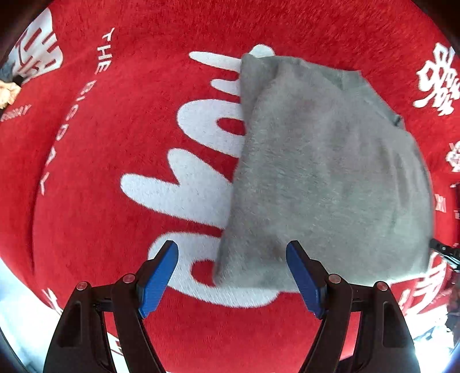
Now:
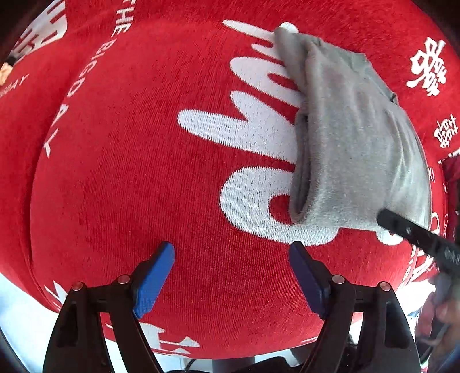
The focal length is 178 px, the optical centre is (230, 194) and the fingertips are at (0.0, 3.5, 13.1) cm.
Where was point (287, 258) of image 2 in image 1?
[210, 315]
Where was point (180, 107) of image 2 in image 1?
[123, 170]
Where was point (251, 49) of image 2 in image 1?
[210, 88]
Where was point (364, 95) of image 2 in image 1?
[346, 126]
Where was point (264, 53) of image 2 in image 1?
[222, 90]
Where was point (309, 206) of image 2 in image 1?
[223, 271]
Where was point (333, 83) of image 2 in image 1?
[294, 116]
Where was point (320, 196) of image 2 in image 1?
[236, 262]
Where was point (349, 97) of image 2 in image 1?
[315, 132]
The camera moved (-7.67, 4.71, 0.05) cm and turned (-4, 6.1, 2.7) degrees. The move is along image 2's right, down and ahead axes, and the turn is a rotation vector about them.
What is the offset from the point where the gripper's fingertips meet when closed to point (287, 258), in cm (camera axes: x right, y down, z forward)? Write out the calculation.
In image 1: (210, 315)
Lens distortion: too large to triangulate
Estimated depth ≈ 14.0 cm
Right of the camera ≈ 4.9 cm
Down from the camera ≈ 5.6 cm
Offset = (right, down, depth) - fingertips = (4.9, 5.6, 14.0) - (0.0, 3.5, 13.1) = (4.9, 2.1, 0.9) cm
Between the fingers? no
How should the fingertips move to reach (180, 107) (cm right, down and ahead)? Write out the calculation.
In image 1: (123, 170)
Lens distortion: too large to triangulate
Estimated depth ≈ 13.7 cm
Right of the camera ≈ -4.3 cm
Down from the camera ≈ -7.6 cm
Offset = (right, down, depth) - fingertips = (-4.3, -7.6, 13.7) - (0.0, 3.5, 13.1) = (-4.3, -11.1, 0.6) cm
Between the fingers? no
